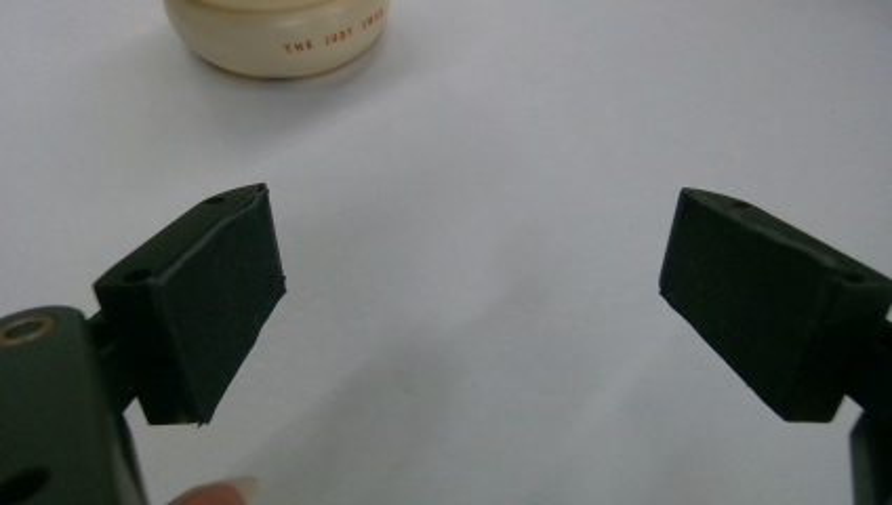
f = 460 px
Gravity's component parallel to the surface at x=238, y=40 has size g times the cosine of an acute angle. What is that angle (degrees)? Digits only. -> 5
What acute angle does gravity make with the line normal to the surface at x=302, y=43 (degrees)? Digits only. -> 80
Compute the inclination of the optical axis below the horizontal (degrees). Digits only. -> 57
